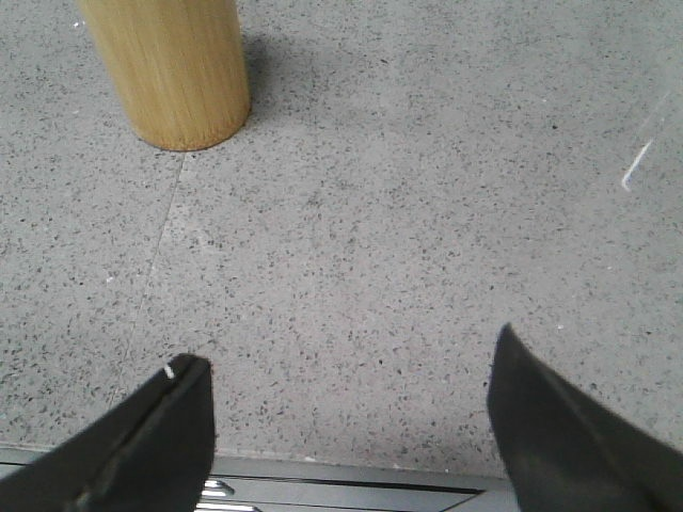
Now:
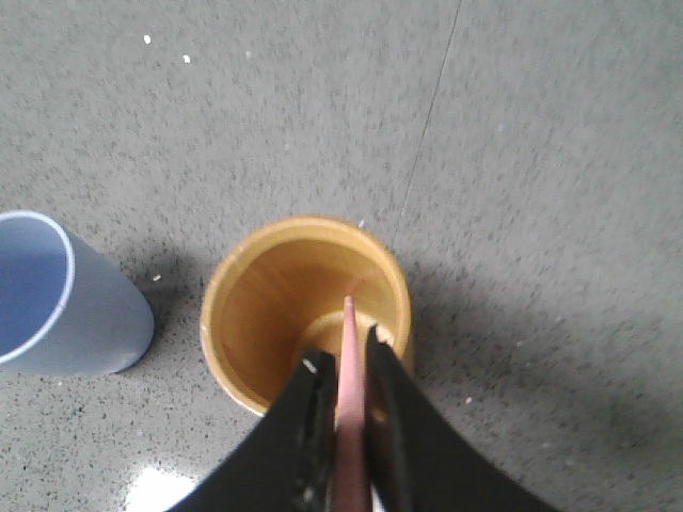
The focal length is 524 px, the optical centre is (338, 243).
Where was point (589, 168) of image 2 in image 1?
out of view
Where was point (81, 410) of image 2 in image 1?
out of view
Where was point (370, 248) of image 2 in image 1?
out of view
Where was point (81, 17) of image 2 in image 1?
out of view
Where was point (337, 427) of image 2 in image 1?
on the gripper
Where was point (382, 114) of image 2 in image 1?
out of view
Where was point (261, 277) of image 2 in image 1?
out of view
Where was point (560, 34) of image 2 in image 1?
out of view
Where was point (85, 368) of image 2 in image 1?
out of view
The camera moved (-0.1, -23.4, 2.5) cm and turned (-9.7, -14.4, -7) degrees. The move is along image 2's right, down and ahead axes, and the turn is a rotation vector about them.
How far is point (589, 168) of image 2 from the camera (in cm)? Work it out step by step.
Same point in image 1: out of view, so can't triangulate
Estimated depth ≈ 34.6 cm
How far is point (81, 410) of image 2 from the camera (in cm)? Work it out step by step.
Same point in image 1: out of view, so can't triangulate
Estimated depth ≈ 33.7 cm
